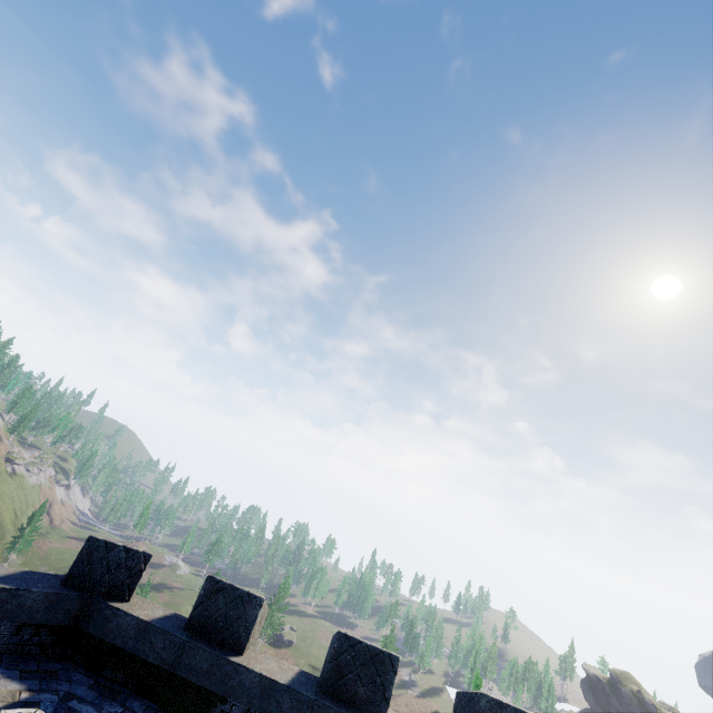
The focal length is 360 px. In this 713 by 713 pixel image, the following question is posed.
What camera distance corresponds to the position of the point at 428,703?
3118 inches

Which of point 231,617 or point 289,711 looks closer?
point 289,711

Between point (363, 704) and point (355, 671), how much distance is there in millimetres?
531

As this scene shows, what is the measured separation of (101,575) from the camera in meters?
7.45

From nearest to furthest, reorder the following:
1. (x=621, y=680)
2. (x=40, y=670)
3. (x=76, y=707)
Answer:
1. (x=76, y=707)
2. (x=40, y=670)
3. (x=621, y=680)

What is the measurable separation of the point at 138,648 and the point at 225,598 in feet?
5.52

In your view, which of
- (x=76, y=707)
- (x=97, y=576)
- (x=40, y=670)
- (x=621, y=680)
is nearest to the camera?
(x=76, y=707)

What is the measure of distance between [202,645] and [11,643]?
3.29 metres

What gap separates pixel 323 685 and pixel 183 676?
2676mm

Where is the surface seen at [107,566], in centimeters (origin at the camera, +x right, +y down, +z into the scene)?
(-525, 443, 752)

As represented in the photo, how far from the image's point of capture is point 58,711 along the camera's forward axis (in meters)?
5.69

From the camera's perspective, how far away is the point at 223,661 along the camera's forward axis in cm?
686

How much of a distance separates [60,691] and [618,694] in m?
110

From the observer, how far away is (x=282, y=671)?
718cm

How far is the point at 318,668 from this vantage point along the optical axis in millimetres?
77875

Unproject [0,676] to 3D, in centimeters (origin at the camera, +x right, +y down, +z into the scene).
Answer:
(-589, 530, 590)

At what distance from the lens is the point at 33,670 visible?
20.8 ft

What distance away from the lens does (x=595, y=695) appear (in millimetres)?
76500

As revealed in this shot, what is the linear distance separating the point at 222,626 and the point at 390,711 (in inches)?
151

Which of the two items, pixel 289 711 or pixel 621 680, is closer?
pixel 289 711

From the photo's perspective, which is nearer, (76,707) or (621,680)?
(76,707)

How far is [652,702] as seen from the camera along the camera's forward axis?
70.6 m

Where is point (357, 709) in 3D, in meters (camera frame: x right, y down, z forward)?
(0.01, 6.77, 6.84)
